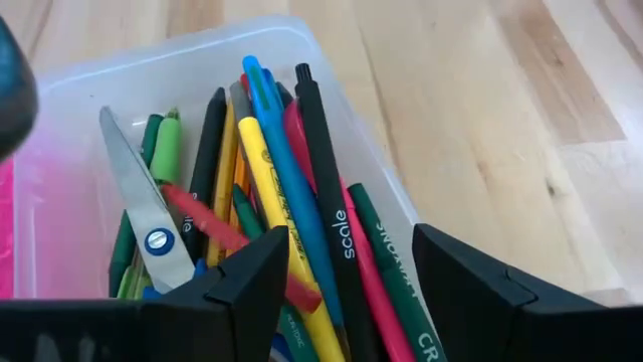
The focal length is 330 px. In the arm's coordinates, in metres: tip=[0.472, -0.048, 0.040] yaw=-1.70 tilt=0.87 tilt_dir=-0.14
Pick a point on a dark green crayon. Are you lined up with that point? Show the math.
Dark green crayon: pixel (389, 267)
Where the gripper would land if lowered straight down: (351, 248)
Error right in the image ≈ 0.015 m
Error up in the image ≈ -0.004 m
Image right, in the arm's axes = (cos(yaw), sin(yaw)) = (cos(-1.70), sin(-1.70)) = (-0.129, -0.992)
Image up, in the arm's axes = (-sin(yaw), cos(yaw)) = (0.992, -0.129)
Move = error right × image right + error up × image up = 0.015 × (-0.129, -0.992) + (-0.004) × (0.992, -0.129) = (-0.006, -0.014) m
Goal = tip + move = (0.472, -0.048) + (-0.006, -0.014) = (0.466, -0.062) m
Distance to move = √((-0.006)² + (-0.014)²) = 0.015 m
Lined up (within 0.02 m)? 0.015 < 0.02, so yes
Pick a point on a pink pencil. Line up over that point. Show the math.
Pink pencil: pixel (387, 326)
Where the gripper would land if lowered straight down: (351, 248)
Error right in the image ≈ 0.012 m
Error up in the image ≈ -0.025 m
Image right, in the arm's axes = (cos(yaw), sin(yaw)) = (cos(-1.70), sin(-1.70)) = (-0.129, -0.992)
Image up, in the arm's axes = (-sin(yaw), cos(yaw)) = (0.992, -0.129)
Move = error right × image right + error up × image up = 0.012 × (-0.129, -0.992) + (-0.025) × (0.992, -0.129) = (-0.026, -0.009) m
Goal = tip + move = (0.472, -0.048) + (-0.026, -0.009) = (0.446, -0.057) m
Distance to move = √((-0.026)² + (-0.009)²) = 0.028 m
Lined up before the move (within 0.02 m)? 0.028 ≥ 0.02, so no
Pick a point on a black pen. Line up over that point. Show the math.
Black pen: pixel (365, 341)
Where the gripper would land if lowered straight down: (351, 248)
Error right in the image ≈ 0.004 m
Error up in the image ≈ -0.030 m
Image right, in the arm's axes = (cos(yaw), sin(yaw)) = (cos(-1.70), sin(-1.70)) = (-0.129, -0.992)
Image up, in the arm's axes = (-sin(yaw), cos(yaw)) = (0.992, -0.129)
Move = error right × image right + error up × image up = 0.004 × (-0.129, -0.992) + (-0.030) × (0.992, -0.129) = (-0.030, 0.000) m
Goal = tip + move = (0.472, -0.048) + (-0.030, 0.000) = (0.442, -0.048) m
Distance to move = √((-0.030)² + 0.000²) = 0.030 m
Lined up before the move (within 0.02 m)? 0.030 ≥ 0.02, so no
